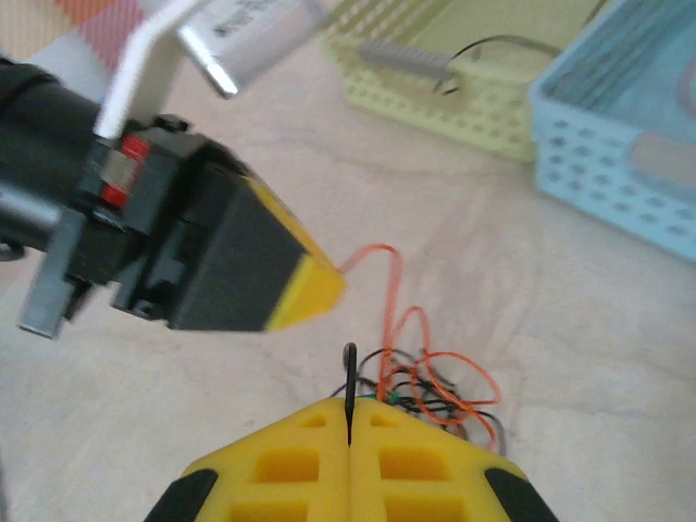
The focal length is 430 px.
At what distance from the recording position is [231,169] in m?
0.16

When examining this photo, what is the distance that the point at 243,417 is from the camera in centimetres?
27.4

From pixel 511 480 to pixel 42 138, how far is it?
0.15 m

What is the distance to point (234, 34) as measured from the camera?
0.417 ft

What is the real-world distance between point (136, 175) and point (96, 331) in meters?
0.29

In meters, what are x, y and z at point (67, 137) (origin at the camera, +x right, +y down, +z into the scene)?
(-0.085, -0.039, 0.131)

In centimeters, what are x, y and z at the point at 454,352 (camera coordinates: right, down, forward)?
(6.7, 5.4, 25.6)

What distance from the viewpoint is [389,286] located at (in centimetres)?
29.5

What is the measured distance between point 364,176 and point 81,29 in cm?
48.7

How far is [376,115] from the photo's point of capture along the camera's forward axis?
397 millimetres

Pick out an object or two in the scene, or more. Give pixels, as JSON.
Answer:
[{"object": "black cable", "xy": [349, 374]}]

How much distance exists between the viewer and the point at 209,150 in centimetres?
15.3

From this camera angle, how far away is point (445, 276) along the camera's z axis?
28.6 cm

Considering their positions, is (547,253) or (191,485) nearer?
(191,485)

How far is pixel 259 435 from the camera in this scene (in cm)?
7.4

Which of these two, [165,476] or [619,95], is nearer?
[165,476]

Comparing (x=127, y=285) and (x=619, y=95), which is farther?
(x=619, y=95)

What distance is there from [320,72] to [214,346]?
1.045 feet
